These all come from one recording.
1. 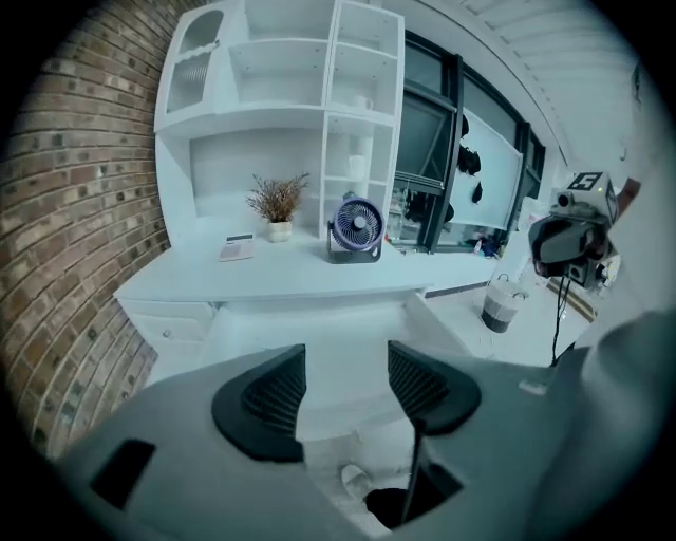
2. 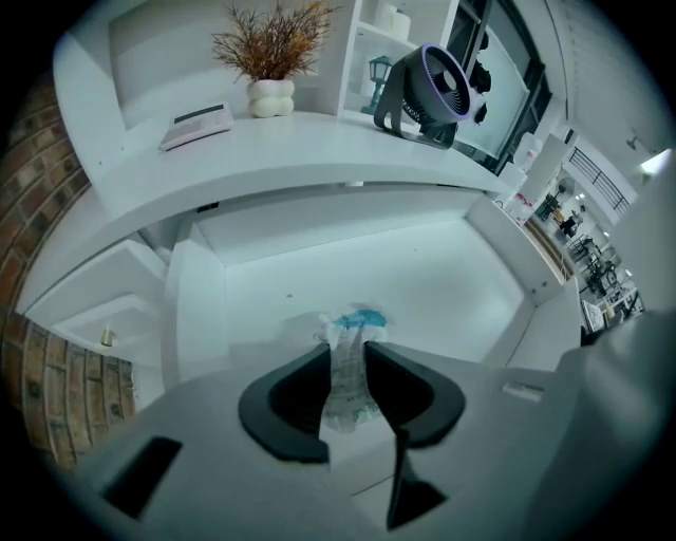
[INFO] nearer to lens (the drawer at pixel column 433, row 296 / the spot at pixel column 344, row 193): the spot at pixel column 344, row 193
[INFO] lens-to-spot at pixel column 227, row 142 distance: 13.6 cm
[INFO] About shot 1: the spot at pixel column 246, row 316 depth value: 39.0 cm
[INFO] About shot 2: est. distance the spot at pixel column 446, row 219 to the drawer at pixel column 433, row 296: 20.6 cm
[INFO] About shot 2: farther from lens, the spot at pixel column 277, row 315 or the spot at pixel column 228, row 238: the spot at pixel column 277, row 315
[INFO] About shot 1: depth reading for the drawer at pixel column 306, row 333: 39.1 cm
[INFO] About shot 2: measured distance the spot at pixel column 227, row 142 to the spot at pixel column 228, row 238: 12.4 cm
